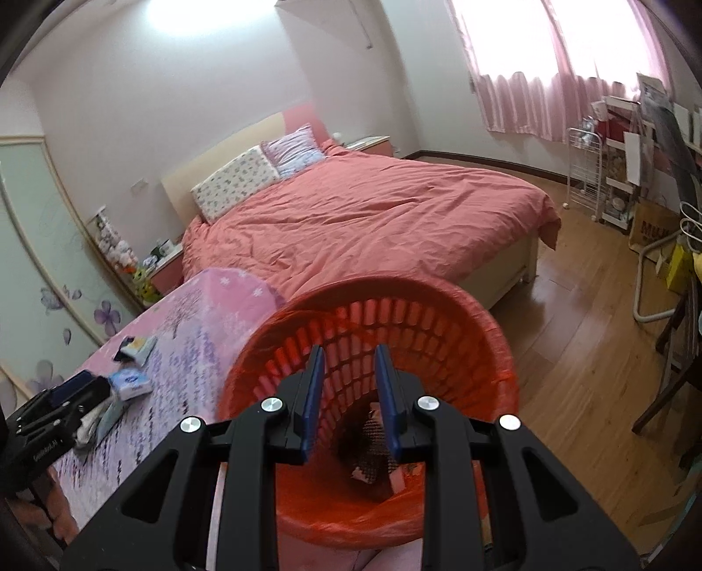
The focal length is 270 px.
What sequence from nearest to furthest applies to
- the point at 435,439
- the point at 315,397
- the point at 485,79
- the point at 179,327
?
the point at 435,439, the point at 315,397, the point at 179,327, the point at 485,79

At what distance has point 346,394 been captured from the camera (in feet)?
1.34

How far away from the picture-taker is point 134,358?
0.31 m

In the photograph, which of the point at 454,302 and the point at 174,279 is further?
the point at 174,279

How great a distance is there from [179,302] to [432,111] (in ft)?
9.50

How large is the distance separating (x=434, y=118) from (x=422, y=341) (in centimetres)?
285.4

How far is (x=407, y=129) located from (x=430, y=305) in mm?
3039

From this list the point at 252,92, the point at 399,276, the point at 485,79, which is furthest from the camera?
the point at 252,92

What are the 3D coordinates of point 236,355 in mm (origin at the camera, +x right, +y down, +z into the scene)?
(-158, 96, 345)

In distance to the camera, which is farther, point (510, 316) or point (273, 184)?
point (273, 184)

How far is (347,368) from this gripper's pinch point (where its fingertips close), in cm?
27.1

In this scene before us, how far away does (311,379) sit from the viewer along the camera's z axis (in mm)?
96

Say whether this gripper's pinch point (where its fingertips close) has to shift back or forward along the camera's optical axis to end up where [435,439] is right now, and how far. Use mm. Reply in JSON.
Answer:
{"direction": "back", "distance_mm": 66}

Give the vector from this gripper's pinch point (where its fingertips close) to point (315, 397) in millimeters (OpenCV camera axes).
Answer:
(-14, 3, -39)

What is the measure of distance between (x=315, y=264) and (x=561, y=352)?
3.181 ft

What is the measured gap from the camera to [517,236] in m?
0.76

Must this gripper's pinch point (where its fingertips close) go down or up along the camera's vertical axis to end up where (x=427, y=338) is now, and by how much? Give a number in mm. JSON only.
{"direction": "down", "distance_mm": 28}

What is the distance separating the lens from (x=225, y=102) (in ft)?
5.72

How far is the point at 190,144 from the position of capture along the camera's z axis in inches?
69.43

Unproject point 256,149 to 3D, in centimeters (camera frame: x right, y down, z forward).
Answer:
(-76.4, -111.1, 191.1)

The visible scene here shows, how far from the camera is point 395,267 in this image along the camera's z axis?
2.274 feet

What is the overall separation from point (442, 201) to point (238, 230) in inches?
45.97

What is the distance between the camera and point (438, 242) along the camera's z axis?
71.3cm

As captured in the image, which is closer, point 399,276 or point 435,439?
point 435,439

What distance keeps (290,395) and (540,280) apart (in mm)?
1333

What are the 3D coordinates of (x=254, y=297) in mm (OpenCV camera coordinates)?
(-197, 22, 534)

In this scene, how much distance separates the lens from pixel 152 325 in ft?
1.33
